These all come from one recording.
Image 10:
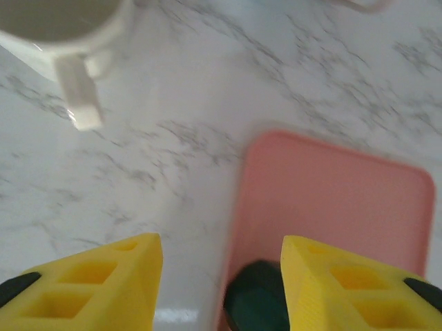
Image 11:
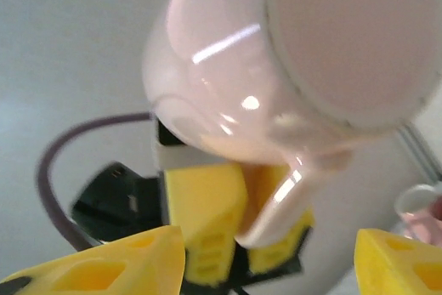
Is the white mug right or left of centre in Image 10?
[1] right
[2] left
2
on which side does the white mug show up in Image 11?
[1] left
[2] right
2
